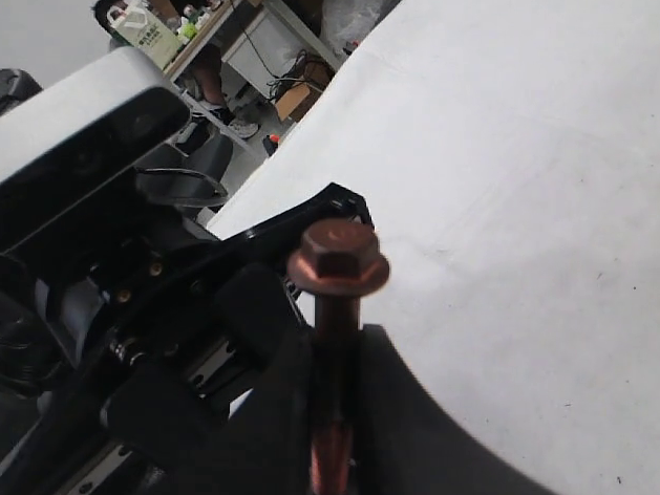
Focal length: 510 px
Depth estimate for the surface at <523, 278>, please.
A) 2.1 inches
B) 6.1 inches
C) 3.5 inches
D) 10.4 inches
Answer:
D
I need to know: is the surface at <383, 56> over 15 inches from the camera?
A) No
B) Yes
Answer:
B
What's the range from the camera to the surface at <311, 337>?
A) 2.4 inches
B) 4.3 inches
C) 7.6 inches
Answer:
B
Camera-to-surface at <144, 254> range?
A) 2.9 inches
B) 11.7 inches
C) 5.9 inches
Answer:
C
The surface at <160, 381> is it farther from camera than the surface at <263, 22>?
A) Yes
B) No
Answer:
B
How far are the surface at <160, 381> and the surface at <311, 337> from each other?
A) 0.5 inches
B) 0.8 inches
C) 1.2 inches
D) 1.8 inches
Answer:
D
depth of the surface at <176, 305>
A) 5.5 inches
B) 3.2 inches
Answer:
A
